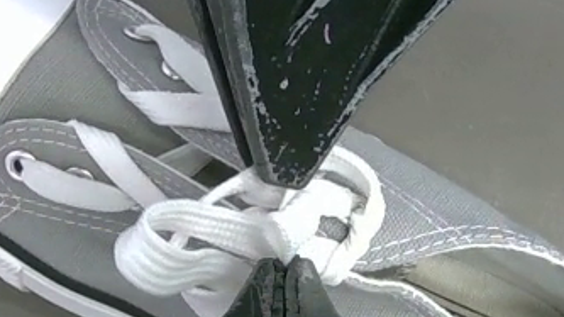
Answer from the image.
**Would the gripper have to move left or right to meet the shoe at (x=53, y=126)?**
left

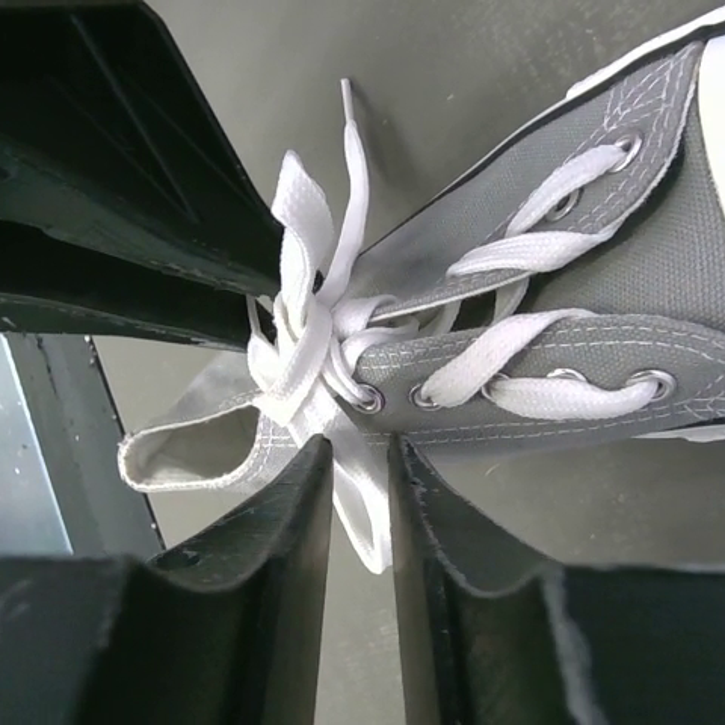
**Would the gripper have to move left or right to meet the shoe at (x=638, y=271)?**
right

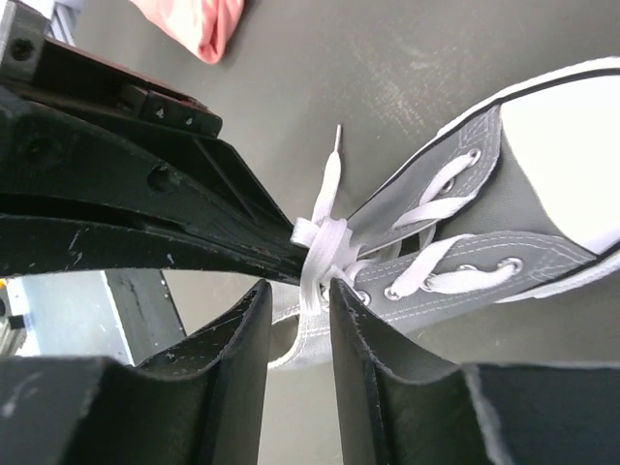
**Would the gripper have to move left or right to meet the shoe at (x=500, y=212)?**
right

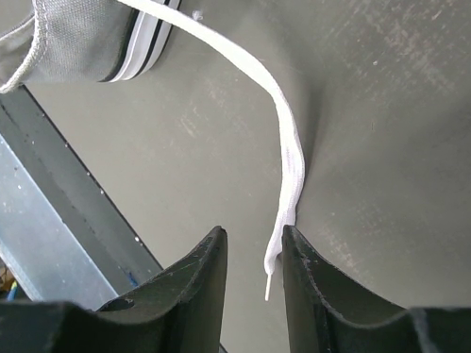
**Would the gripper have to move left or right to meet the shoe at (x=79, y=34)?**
left

